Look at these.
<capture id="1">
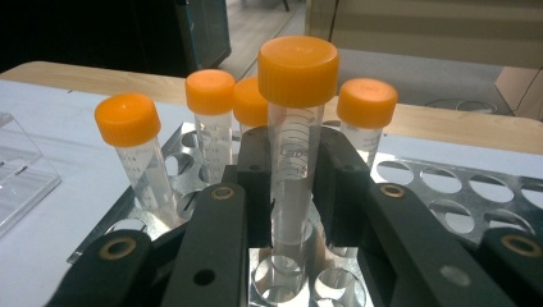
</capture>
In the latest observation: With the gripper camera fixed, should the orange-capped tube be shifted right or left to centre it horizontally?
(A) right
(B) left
(B) left

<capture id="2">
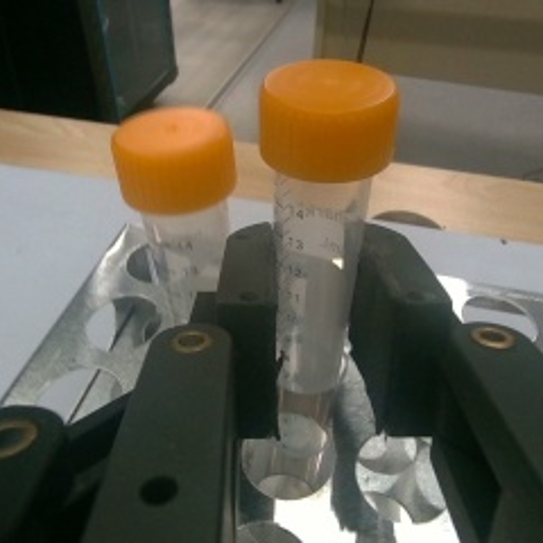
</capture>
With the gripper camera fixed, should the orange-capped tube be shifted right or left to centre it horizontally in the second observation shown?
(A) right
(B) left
(A) right

